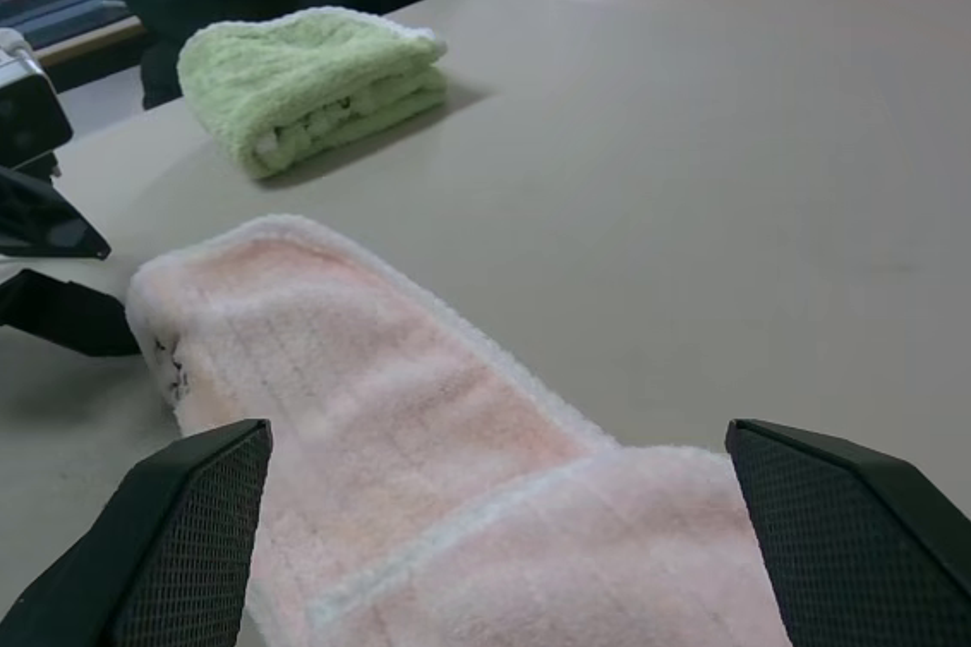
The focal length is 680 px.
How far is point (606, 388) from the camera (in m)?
0.222
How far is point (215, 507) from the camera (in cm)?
8.0
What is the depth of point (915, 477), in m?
0.072
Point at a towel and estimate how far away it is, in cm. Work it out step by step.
Pixel: (498, 592)
Endpoints: (260, 625), (677, 448)
Span in pixels = √((677 - 260)² + (625 - 448)²) = 453 px
Physical span ≈ 12.3 cm
Distance = focal length · physical span / span in pixels = 680 · 12.3 / 453 = 18.5 cm
